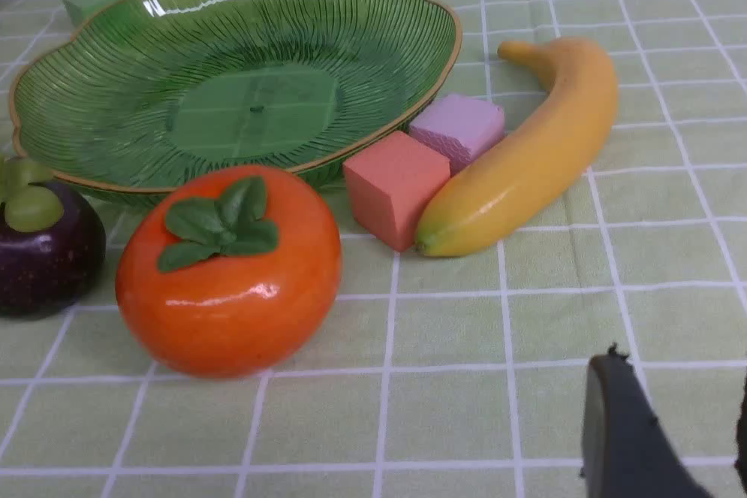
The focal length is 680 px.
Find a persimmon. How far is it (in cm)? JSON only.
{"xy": [230, 272], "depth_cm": 23.2}
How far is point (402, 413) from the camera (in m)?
0.248
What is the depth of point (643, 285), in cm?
28.1
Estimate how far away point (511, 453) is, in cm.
23.3
